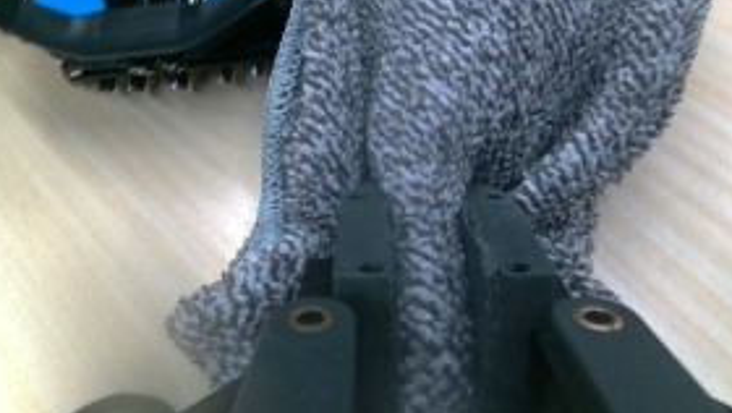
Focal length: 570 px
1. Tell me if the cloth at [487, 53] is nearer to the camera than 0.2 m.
Yes
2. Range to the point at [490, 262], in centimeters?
About 7.2 cm
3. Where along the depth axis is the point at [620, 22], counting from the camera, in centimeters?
About 9.1 cm
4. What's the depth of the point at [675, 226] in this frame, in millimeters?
About 123 mm
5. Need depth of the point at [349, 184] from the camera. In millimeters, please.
About 89 mm
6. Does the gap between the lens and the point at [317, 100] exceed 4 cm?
Yes
